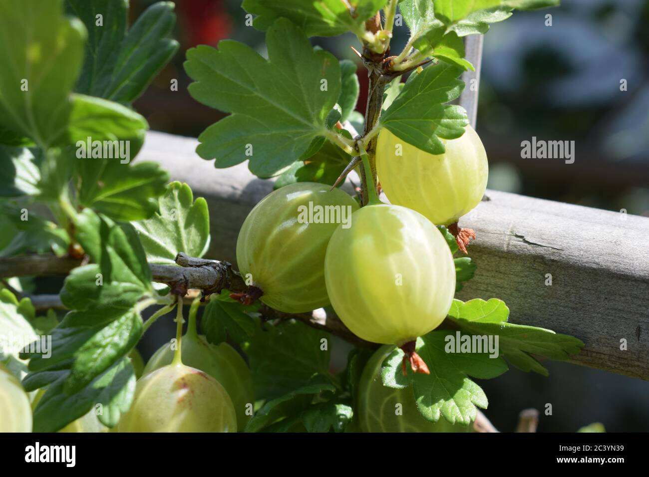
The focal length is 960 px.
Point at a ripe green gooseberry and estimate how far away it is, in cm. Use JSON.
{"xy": [389, 274], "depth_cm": 14.2}
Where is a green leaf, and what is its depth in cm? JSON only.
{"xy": [264, 98], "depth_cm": 15.9}
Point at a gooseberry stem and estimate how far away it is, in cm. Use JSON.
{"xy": [178, 334], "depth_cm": 16.3}
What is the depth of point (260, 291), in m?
0.16
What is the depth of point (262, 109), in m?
0.16
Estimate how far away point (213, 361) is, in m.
0.17
